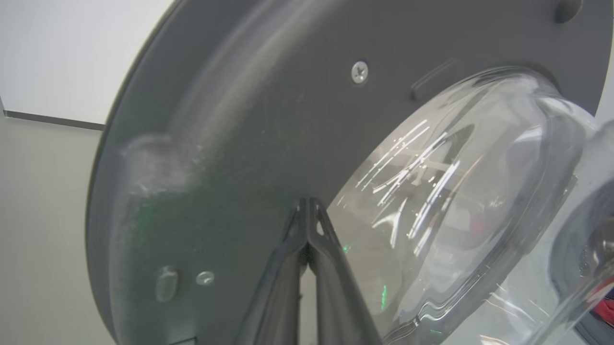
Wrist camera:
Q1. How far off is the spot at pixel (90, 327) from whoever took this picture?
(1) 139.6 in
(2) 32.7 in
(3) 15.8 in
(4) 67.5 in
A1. (3) 15.8 in

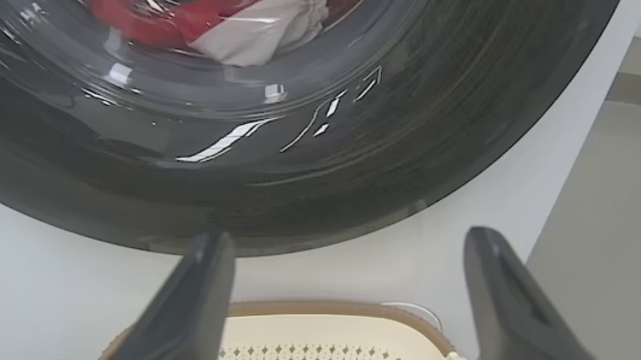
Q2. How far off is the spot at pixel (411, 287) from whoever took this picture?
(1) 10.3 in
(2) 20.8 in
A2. (2) 20.8 in

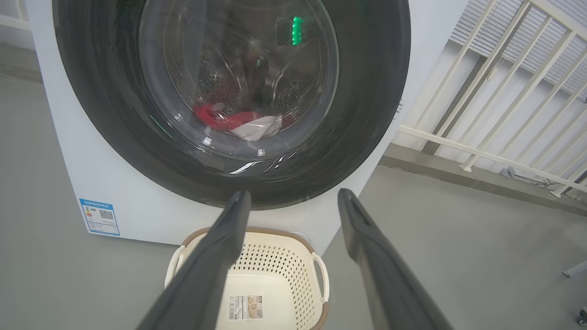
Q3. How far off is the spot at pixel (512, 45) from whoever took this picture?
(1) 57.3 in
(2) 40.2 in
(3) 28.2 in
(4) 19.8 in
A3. (2) 40.2 in

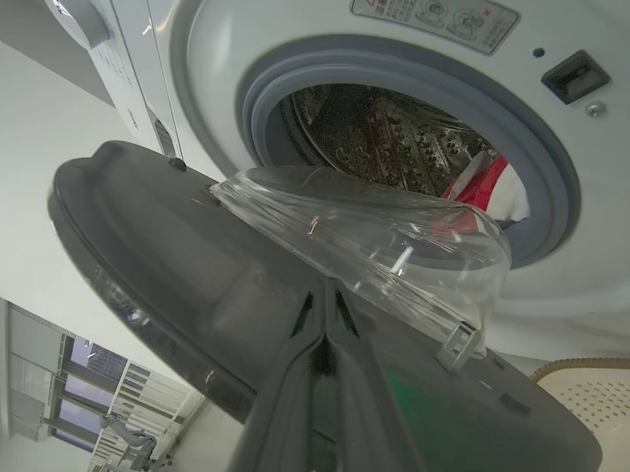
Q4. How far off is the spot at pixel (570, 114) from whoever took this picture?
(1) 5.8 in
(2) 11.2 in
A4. (1) 5.8 in

